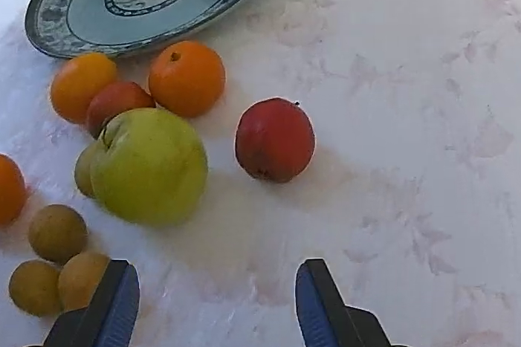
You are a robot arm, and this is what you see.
Answer right or left: where is the pale floral cloth seen at column 513, row 186 relative to the orange seen at column 187, row 76 in the photo? Format: JSON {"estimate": "right"}
Relative to the pale floral cloth seen at column 513, row 186, is the orange seen at column 187, row 76 up or down in the image? Format: JSON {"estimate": "up"}
In the wrist camera image, does the orange seen at column 187, row 76 need to be moved right or left to be at the rough brown fruit seen at column 55, row 230? Format: JSON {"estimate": "left"}
Without touching the camera, which way should the apple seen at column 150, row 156 be moved sideways so that it's centred horizontally in the frame? Format: JSON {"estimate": "right"}
